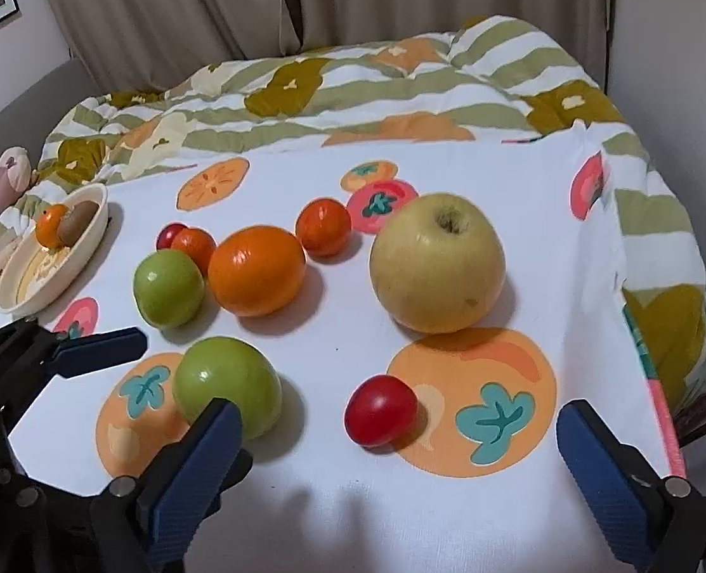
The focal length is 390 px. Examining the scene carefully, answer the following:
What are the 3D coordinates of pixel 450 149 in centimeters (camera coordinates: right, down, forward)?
(8.4, -12.1, 32.2)

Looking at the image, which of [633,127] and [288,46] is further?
[288,46]

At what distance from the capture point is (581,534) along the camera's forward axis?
0.400ft

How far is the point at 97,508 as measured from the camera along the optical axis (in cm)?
5.9

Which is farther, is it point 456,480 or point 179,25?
point 179,25

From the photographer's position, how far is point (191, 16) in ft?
3.54

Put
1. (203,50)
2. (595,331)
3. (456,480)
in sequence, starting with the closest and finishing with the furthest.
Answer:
(595,331)
(456,480)
(203,50)

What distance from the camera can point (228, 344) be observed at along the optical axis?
0.18 meters

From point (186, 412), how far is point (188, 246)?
13.8 centimetres

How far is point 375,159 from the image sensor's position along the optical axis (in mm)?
331

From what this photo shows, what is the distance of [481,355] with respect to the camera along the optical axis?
0.632 ft

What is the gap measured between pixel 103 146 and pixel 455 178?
126.0 cm

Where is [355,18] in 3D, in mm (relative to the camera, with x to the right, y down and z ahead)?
(-17, -902, 1085)

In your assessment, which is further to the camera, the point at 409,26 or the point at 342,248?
the point at 409,26

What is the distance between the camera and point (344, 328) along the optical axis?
0.737 ft

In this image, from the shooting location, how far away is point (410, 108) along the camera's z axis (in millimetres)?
712

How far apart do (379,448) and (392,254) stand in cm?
9.3

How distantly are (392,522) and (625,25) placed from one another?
130.2 cm

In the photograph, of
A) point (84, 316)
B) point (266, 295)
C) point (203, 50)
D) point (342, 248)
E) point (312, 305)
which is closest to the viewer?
point (266, 295)

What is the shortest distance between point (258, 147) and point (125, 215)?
463 millimetres

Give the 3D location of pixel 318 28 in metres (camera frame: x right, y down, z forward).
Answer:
(-0.138, -0.863, 1.096)

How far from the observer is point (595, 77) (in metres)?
0.99

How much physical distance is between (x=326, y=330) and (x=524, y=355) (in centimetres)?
11.2
